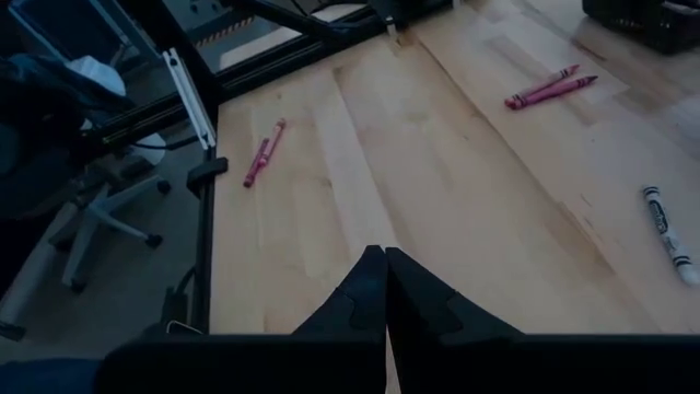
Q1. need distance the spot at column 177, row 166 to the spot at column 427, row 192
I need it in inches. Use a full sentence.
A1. From the spot at column 177, row 166 to the spot at column 427, row 192 it is 80.4 inches.

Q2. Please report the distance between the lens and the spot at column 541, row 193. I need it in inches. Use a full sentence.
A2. The z-distance from the camera to the spot at column 541, row 193 is 12.4 inches.

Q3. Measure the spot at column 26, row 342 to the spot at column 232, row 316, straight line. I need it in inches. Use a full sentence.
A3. The 3D distance between the spot at column 26, row 342 and the spot at column 232, row 316 comes to 75.2 inches.

